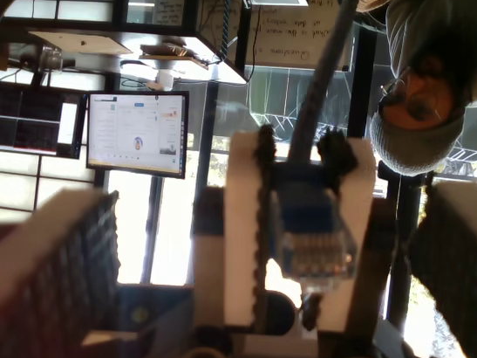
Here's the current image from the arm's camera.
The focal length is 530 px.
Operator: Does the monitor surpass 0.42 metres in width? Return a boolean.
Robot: false
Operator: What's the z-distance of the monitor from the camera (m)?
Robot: About 2.10 metres from the camera.
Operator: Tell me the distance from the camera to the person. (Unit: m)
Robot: Somewhere near 1.15 metres.
